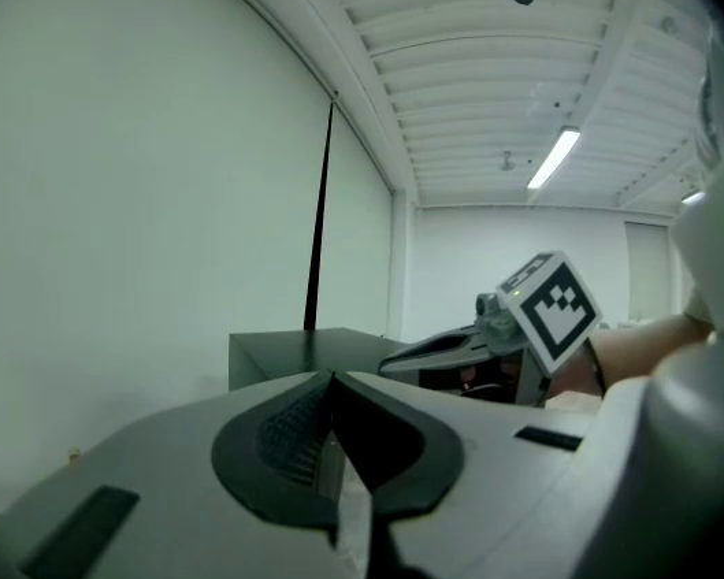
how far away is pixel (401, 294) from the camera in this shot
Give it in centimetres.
283.9 centimetres.

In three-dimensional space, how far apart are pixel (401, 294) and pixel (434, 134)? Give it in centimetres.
205.0 centimetres.

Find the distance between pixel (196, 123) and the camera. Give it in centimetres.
42.5 centimetres.

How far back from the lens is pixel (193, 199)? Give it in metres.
0.490 metres.

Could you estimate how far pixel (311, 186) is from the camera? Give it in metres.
1.089 metres.

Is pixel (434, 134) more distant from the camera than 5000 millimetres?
No.

